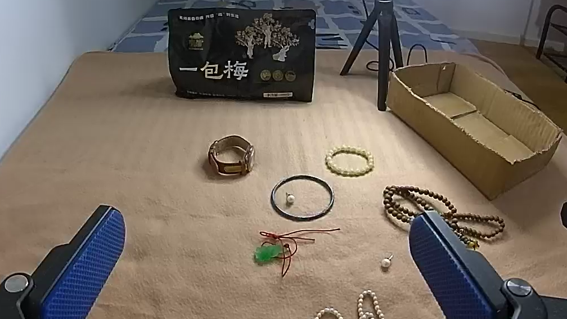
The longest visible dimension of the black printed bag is 0.235 m.
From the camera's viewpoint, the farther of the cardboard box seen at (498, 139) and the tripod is the tripod.
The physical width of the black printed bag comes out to 0.143 m.
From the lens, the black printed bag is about 0.545 m away.
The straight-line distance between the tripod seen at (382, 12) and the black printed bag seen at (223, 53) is 0.270 m.
